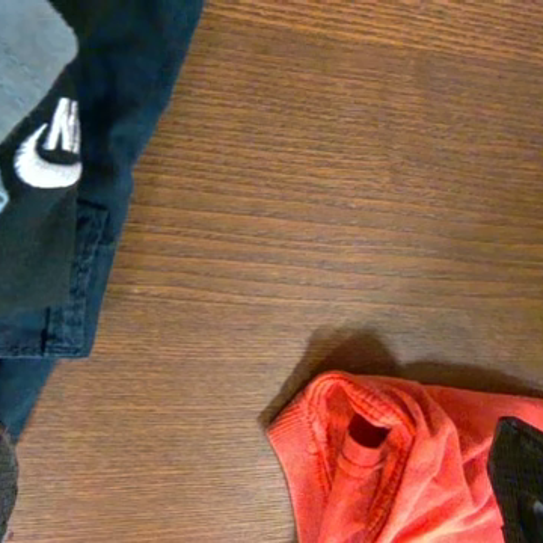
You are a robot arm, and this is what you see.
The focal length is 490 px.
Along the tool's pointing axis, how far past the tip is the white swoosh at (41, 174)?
about 5.6cm
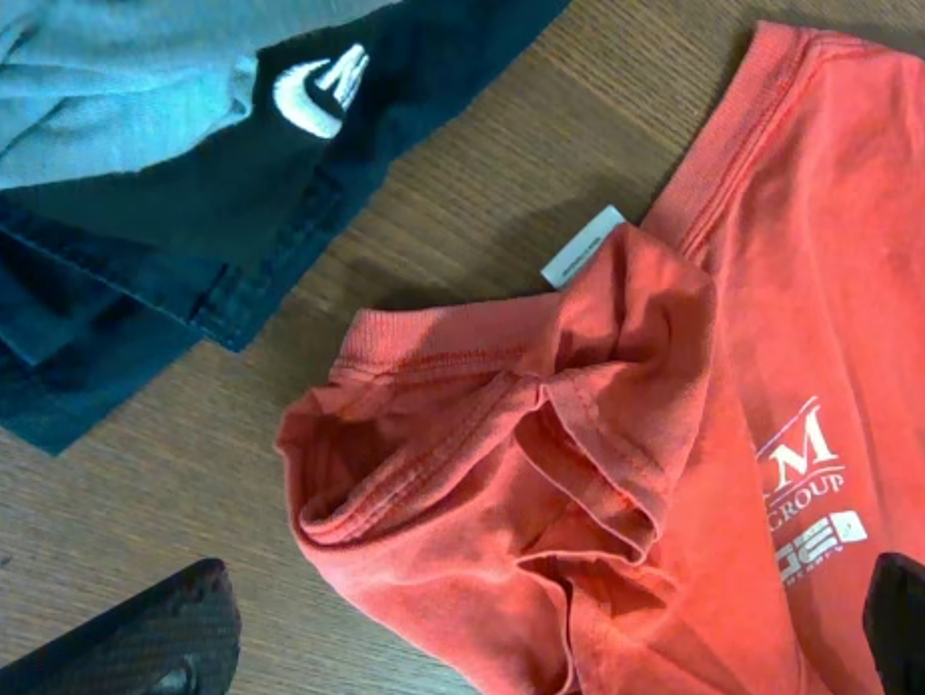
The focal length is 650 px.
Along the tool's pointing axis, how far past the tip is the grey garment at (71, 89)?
about 5.3cm
